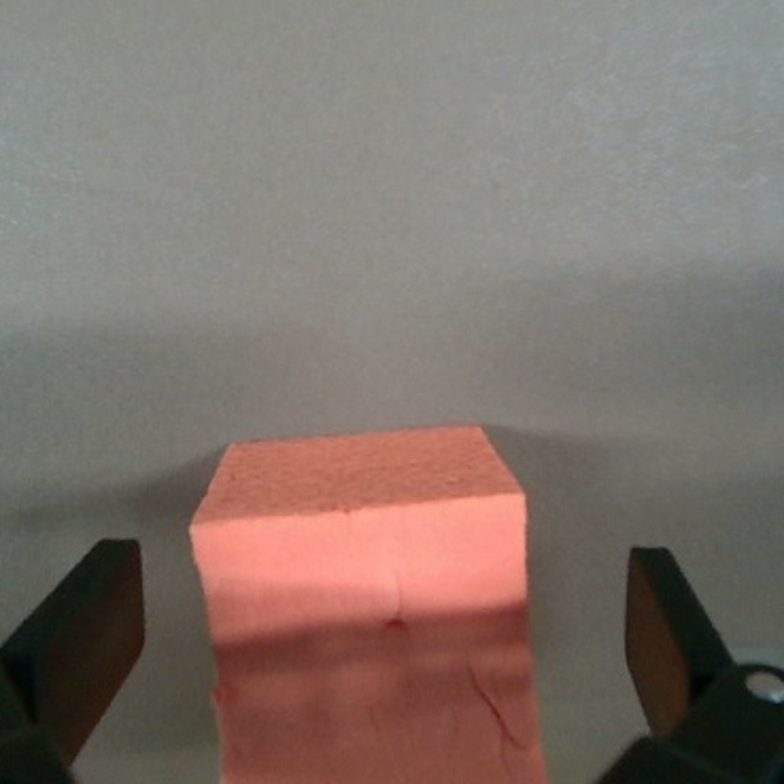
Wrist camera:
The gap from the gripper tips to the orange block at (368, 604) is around 2.4 centimetres.
